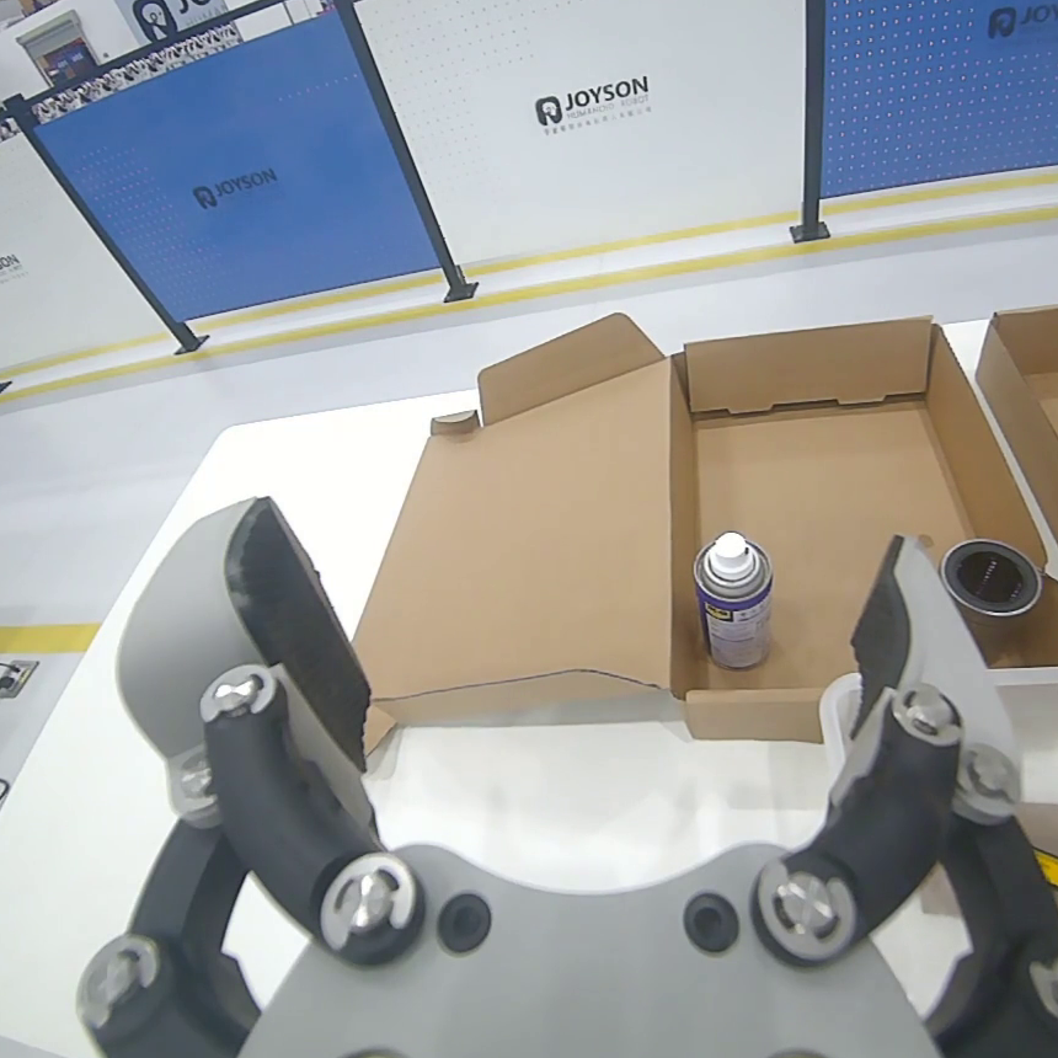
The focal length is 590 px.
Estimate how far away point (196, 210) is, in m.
2.40
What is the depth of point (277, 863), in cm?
6.7
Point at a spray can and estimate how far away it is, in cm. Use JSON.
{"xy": [732, 573], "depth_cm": 32.2}
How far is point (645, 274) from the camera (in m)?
2.28
